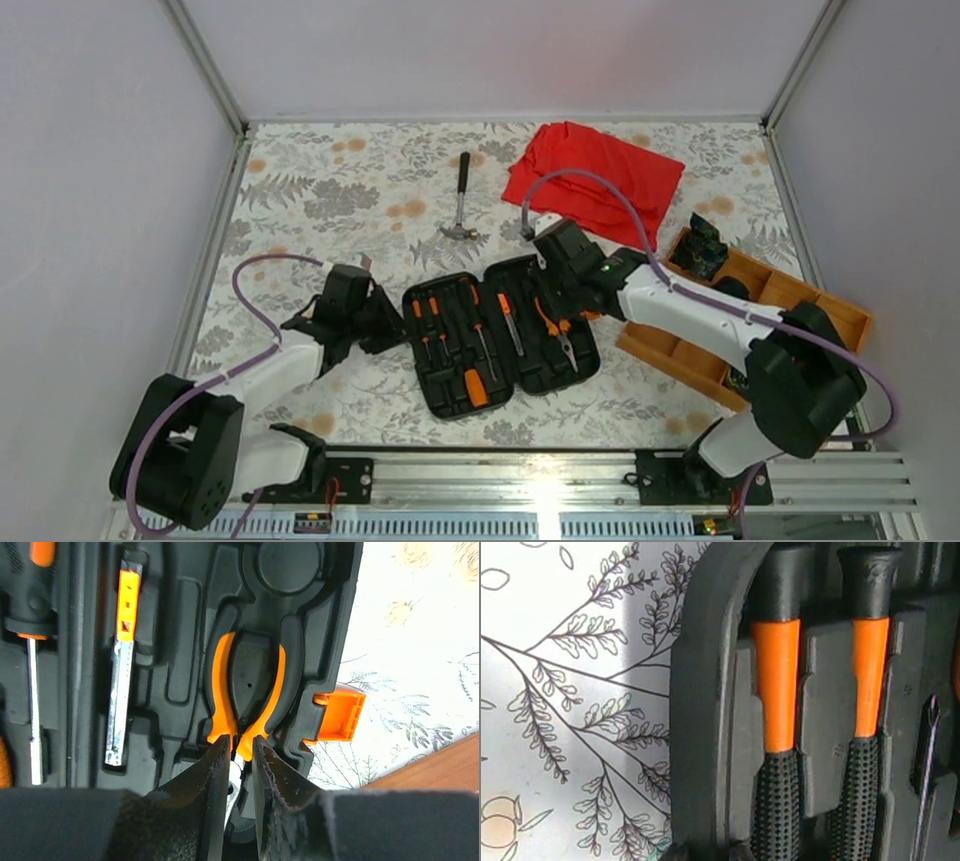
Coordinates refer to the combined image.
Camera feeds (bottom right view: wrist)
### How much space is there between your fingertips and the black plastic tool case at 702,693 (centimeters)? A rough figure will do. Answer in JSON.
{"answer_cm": 5}

